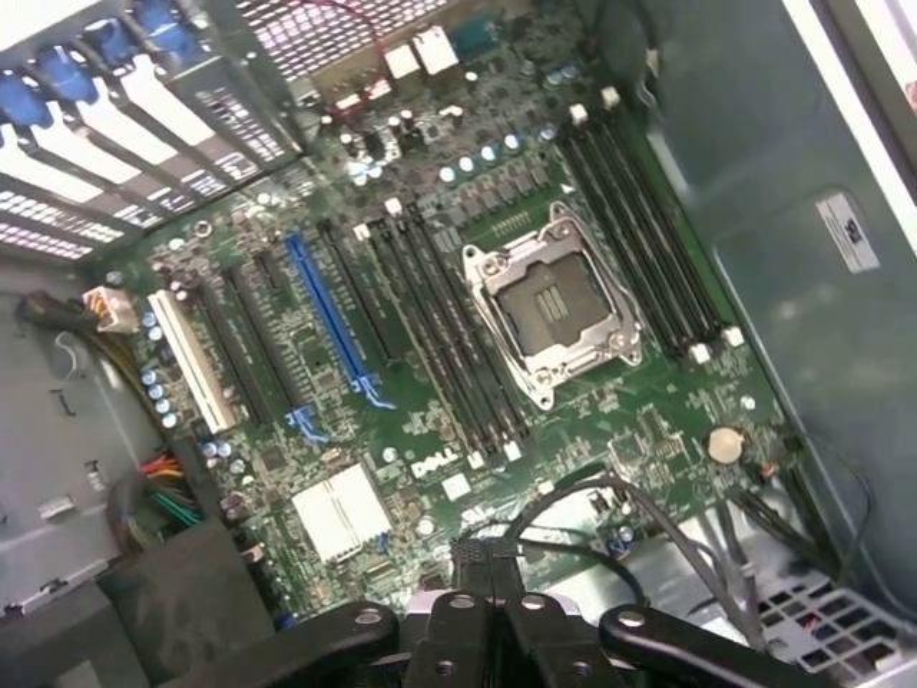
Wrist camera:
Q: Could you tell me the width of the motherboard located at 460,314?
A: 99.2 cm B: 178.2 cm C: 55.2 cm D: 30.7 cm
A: D
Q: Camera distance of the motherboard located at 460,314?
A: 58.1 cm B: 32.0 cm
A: B
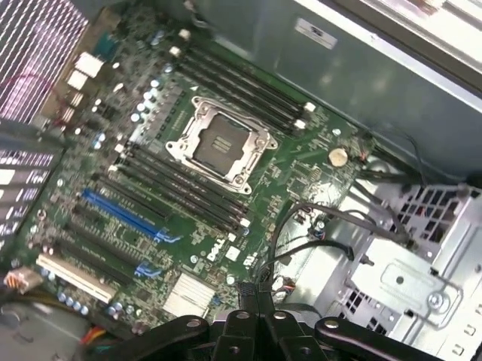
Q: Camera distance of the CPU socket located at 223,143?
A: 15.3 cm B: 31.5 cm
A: B
